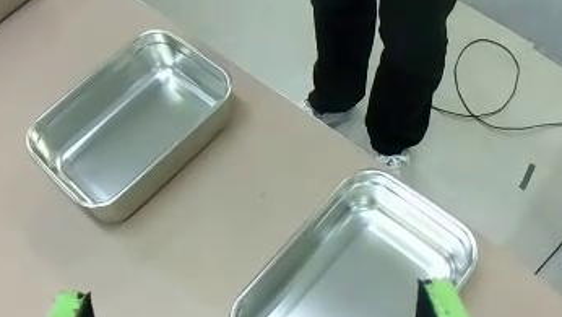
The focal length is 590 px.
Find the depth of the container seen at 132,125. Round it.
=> Roughly 60 cm.
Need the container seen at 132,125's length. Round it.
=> Roughly 19 cm.
